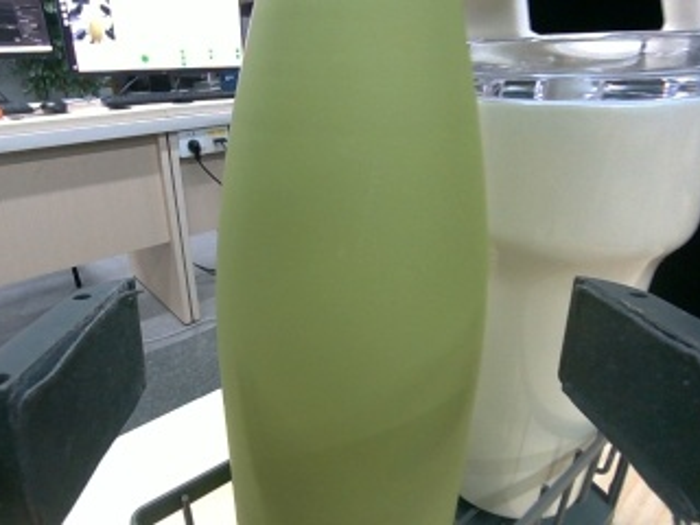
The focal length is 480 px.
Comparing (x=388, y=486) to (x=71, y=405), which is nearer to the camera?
(x=71, y=405)

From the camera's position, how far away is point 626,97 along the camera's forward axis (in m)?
0.143

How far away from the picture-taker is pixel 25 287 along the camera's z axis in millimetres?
1921

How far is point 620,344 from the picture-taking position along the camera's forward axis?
84 millimetres

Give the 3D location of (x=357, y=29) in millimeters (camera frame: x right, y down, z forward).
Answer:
(1, -38, 77)

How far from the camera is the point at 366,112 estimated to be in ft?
0.262

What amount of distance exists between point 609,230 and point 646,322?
0.088 metres

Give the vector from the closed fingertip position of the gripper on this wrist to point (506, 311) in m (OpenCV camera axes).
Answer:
(0.058, 0.011, 0.072)

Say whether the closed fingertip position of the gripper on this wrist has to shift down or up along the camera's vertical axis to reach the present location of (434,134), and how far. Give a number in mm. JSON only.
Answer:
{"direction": "up", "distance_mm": 30}

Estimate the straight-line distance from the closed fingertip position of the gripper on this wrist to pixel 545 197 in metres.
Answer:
0.079

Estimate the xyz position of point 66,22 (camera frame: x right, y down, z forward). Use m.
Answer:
(-0.904, -0.766, 1.442)

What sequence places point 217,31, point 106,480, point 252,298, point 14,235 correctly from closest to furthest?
1. point 252,298
2. point 106,480
3. point 14,235
4. point 217,31

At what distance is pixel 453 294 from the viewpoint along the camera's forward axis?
0.312 feet

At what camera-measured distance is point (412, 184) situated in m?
0.085

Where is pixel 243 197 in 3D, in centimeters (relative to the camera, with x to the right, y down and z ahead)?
(-2.1, -1.3, 9.1)

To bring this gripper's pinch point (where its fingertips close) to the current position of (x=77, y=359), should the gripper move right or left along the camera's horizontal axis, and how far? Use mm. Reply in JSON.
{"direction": "left", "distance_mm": 43}

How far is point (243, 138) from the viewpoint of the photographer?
89 millimetres

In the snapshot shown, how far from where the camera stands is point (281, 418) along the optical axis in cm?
9.8

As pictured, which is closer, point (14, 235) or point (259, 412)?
point (259, 412)

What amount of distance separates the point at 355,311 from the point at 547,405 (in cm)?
14.3

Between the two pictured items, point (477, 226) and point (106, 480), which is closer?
point (477, 226)

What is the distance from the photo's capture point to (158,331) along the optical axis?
5.498 ft

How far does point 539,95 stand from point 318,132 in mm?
96

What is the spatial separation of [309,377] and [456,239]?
0.128 feet

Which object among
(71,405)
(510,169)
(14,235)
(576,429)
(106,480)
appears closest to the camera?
(71,405)

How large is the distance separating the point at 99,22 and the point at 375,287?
1.816 meters

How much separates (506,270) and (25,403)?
154mm
